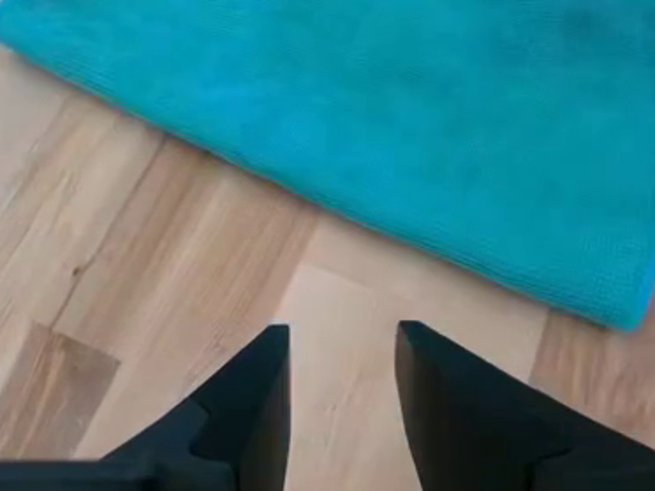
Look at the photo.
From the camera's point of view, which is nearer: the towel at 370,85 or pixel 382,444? Pixel 382,444 is in front.
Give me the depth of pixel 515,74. It's about 9.4 inches away.
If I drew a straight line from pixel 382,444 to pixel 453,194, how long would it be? That's roughly 3.6 inches.
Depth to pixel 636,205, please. The camera is 8.2 inches from pixel 636,205.
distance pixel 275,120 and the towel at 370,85 ~1.7 inches
